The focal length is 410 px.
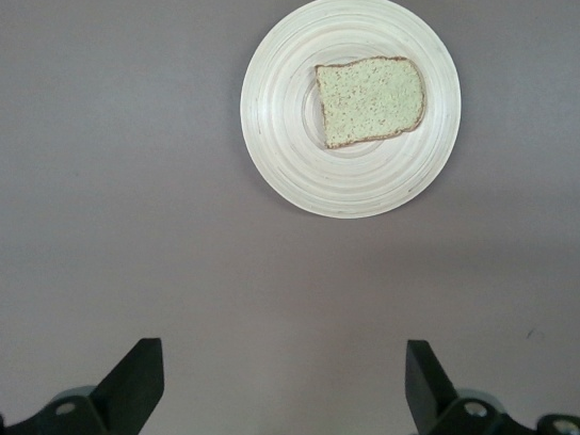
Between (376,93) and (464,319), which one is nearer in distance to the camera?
(376,93)

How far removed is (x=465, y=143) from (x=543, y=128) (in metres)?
0.113

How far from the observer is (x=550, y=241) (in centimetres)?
60.4

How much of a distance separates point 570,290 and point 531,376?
0.502ft

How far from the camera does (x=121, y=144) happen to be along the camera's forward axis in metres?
0.638

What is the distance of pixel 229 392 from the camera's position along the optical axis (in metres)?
0.696

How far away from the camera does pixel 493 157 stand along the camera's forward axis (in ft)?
1.945

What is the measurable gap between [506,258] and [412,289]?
0.151m

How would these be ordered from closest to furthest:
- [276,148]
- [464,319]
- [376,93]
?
[376,93], [276,148], [464,319]

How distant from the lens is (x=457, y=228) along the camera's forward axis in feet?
2.020

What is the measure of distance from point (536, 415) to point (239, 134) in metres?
0.654

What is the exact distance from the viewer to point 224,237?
650 mm

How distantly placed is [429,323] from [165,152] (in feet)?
1.598

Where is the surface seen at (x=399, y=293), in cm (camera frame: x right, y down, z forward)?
(17.1, 11.9, 64.1)

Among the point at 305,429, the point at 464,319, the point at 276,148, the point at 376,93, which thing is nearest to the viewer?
the point at 376,93

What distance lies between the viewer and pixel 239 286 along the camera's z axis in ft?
2.170

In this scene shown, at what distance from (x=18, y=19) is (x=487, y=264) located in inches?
31.17

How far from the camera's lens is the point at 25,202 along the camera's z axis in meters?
0.667

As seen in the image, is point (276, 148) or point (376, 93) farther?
point (276, 148)

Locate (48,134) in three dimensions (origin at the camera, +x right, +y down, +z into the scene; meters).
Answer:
(-0.369, -0.127, 0.645)

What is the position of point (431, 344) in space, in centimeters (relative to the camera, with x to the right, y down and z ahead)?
(22.5, 20.3, 65.0)

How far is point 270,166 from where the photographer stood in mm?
597
